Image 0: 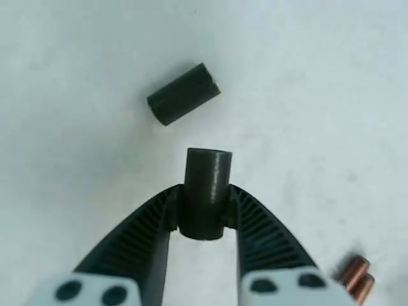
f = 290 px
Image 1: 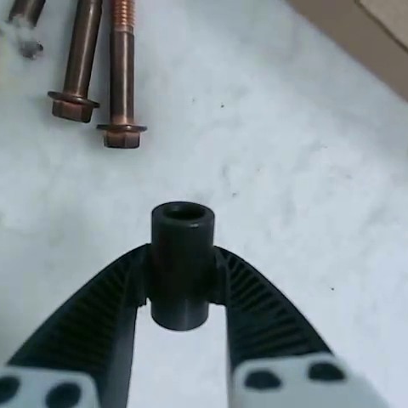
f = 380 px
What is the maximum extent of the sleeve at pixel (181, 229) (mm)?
Best guess, 42 millimetres.
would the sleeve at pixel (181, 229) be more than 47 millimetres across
No.
